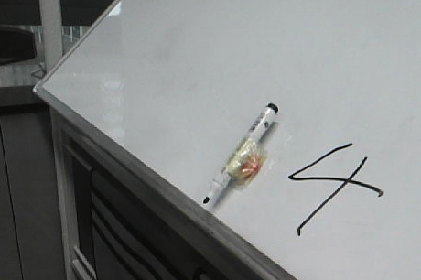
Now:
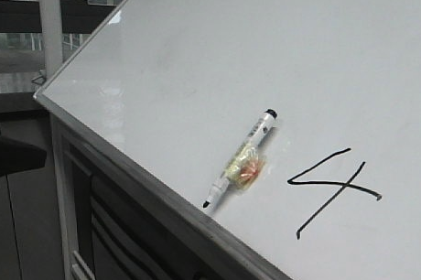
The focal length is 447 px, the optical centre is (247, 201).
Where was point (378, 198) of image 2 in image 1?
[380, 194]
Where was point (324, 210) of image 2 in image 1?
[325, 205]
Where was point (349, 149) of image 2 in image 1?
[350, 144]
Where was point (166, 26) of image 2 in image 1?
[166, 19]
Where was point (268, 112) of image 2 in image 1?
[269, 106]
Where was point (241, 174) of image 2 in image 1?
[242, 169]
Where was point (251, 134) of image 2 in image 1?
[252, 129]
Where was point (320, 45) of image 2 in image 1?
[322, 39]
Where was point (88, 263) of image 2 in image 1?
[88, 259]
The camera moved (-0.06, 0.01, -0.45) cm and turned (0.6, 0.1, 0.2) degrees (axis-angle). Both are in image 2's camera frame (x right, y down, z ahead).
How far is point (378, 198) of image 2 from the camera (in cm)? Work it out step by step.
Match in image 1: (380, 194)
Lens distortion: small
With the camera's turn undone = (380, 194) rotated by (-0.6, -0.1, -0.2) degrees = (379, 198)
Disparity in x = 379 - 378 = 1 px, too small to triangulate
Estimated depth ~ 38.7 cm
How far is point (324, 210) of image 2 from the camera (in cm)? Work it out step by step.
Match in image 1: (325, 205)
Lens distortion: small
With the camera's turn undone = (325, 205) rotated by (-0.6, -0.1, -0.2) degrees = (324, 209)
Disparity in y = 209 - 210 = -1 px, too small to triangulate
Estimated depth ~ 41.0 cm
